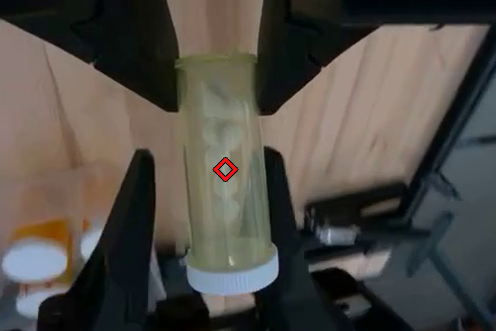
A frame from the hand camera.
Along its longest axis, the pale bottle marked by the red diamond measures 0.064m.
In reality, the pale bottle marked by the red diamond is 0.022m wide.
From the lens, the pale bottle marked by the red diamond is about 0.100m away.
